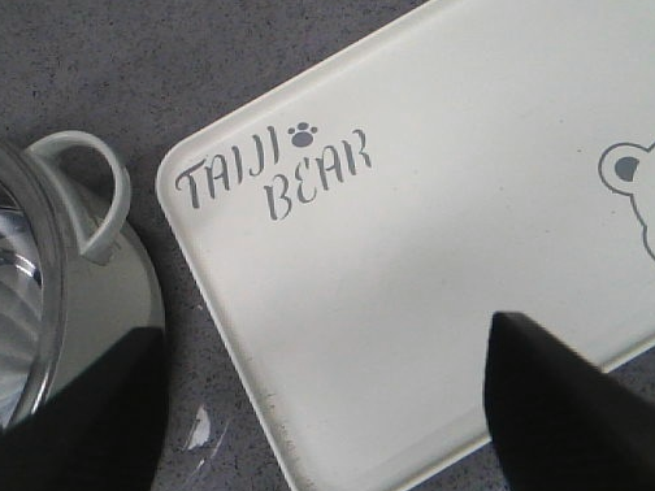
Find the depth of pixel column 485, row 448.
14.8 in

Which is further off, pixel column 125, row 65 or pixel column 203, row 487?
pixel column 125, row 65

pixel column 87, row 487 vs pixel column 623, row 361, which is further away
pixel column 623, row 361

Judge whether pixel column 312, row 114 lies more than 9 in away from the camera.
yes

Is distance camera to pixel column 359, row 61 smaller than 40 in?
yes

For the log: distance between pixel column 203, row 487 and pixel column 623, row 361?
10.0 in

